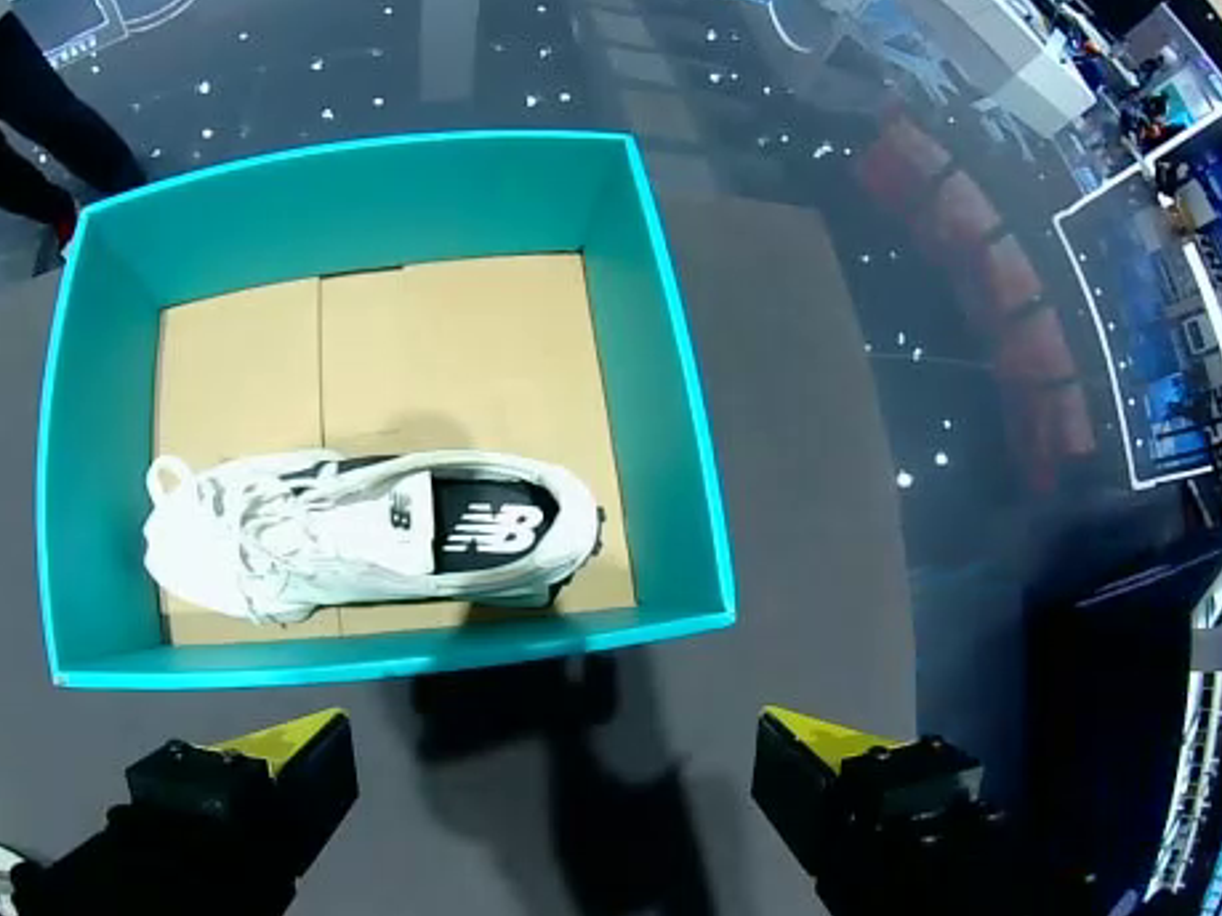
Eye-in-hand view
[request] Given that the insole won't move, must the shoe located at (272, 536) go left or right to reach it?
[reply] Right
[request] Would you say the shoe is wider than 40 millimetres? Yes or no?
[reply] Yes
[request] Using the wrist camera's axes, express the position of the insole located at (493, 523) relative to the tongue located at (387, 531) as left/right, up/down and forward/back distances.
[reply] Right 49 millimetres, up 4 millimetres and forward 59 millimetres
